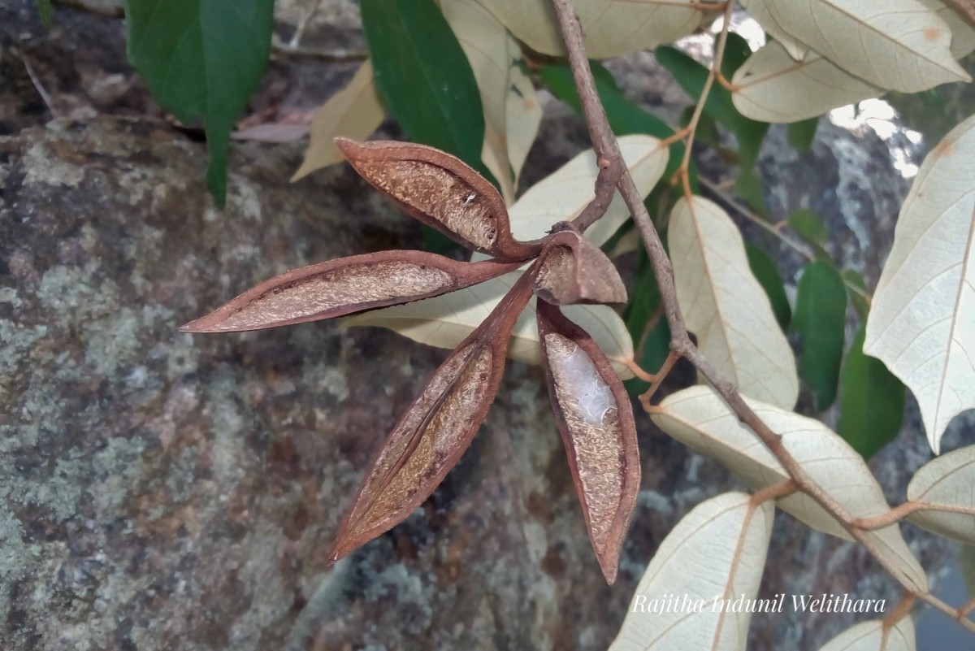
Does a 20 cm opening suffice to grasp the cluster of seed pods seen at (473, 357) across its width? Answer in JSON. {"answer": true}
Distance, the cluster of seed pods seen at (473, 357) to the dried seed pod seen at (346, 288) (cm)? Roughly is fine. Answer in JSON. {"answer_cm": 3}
Please estimate the real-world length of the dried seed pod seen at (346, 288), taking its longest visible dimension. Use cm. Roughly is fine. Answer in JSON. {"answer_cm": 7}
How long is the pale underside of leaf seen at (479, 304) physically (cm)? Roughly is fine. Answer in JSON. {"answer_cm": 7}
Compare the pale underside of leaf seen at (479, 304) with the dried seed pod seen at (346, 288): which one is closer to the camera? Answer in JSON. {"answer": "dried seed pod"}
